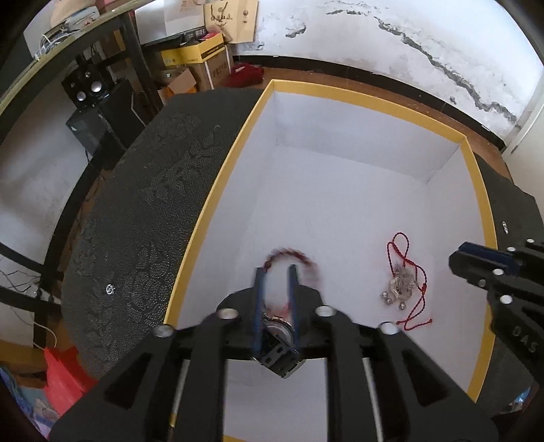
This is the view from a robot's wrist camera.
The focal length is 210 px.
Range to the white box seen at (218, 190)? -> It's about 13.5 cm away.
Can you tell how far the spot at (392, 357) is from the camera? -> Maybe 4.5 cm.
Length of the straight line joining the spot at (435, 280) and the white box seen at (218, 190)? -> Estimated: 25.5 cm.
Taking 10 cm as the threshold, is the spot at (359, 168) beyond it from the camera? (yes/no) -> yes
